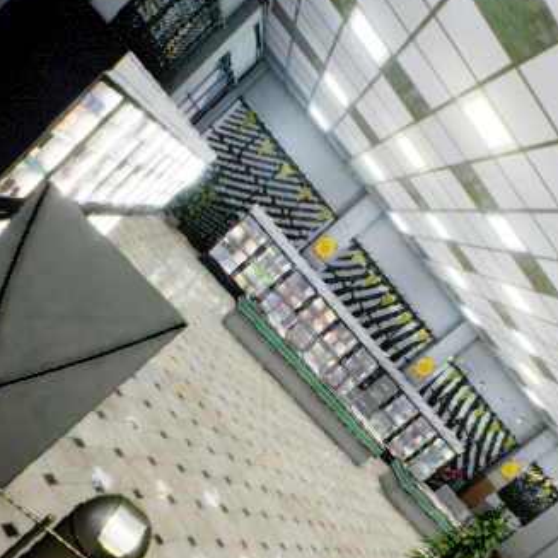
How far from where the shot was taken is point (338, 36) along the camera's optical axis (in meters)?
9.69

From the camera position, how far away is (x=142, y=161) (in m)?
9.56

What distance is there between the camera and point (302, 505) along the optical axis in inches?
289

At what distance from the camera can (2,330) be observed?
271cm

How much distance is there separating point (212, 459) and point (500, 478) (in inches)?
617

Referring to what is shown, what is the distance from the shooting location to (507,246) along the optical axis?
30.4 feet

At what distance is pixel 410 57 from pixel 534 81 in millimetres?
2512

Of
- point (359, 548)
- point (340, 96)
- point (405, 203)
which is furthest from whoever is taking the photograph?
point (405, 203)

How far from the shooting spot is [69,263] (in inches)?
103

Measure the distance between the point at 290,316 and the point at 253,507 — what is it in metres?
10.5

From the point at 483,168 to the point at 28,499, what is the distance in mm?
7048

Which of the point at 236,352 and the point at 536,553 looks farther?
the point at 236,352

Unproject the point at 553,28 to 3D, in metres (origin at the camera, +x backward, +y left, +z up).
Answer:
(-4.78, -2.24, 1.97)

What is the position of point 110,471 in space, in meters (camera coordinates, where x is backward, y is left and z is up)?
(-4.26, 1.36, -1.57)

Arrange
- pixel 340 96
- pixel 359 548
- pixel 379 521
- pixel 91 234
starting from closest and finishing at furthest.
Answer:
pixel 91 234
pixel 359 548
pixel 379 521
pixel 340 96

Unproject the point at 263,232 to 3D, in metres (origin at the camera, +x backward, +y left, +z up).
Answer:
(-16.74, 0.41, 1.19)

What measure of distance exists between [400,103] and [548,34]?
4400 mm

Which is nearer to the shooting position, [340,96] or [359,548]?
[359,548]

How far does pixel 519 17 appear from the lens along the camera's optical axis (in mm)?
5100

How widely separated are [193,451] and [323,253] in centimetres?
1177

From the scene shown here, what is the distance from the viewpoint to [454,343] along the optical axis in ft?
57.4

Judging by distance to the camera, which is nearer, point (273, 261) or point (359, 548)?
point (359, 548)

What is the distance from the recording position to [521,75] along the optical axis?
5639mm
